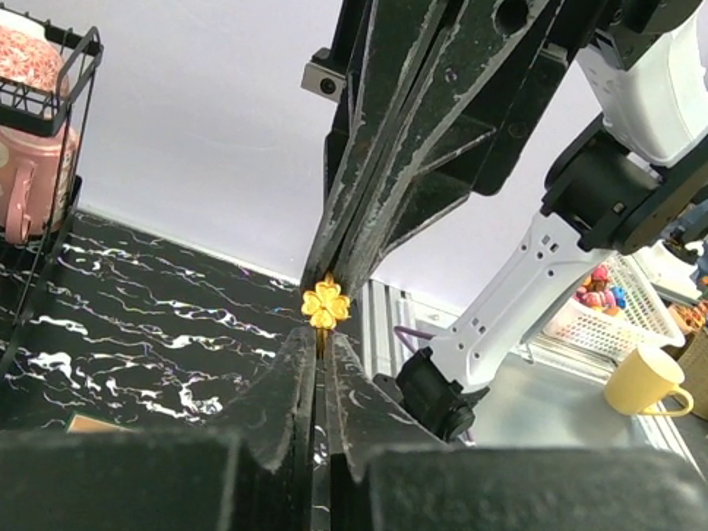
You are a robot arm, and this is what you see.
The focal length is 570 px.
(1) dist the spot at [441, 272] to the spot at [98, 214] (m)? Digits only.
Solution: 0.527
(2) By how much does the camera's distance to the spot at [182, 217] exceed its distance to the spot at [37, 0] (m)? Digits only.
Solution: 0.181
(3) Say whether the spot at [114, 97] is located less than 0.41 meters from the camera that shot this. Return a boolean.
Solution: False
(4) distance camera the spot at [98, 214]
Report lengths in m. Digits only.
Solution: 0.776
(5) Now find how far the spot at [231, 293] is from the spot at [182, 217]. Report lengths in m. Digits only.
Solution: 0.167
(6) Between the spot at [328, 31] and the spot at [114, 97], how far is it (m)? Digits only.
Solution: 0.296
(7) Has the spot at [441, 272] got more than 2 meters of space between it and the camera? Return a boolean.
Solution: False
